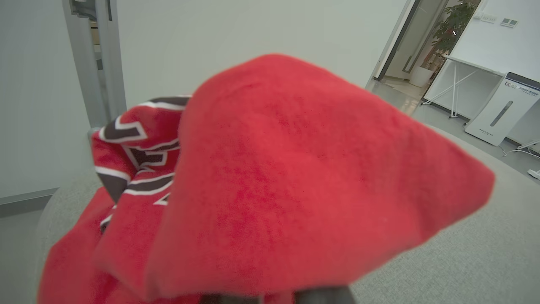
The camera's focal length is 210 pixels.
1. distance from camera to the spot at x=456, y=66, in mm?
Estimated at 2579 millimetres.
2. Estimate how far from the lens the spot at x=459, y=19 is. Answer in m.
Looks like 3.150 metres.
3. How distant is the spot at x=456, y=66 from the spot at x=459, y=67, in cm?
Roughly 3.7 centimetres.
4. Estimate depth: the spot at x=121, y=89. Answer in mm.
Approximately 428 millimetres.
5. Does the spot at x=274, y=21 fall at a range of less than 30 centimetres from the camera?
No
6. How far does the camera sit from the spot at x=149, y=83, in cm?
Approximately 45.0 centimetres.
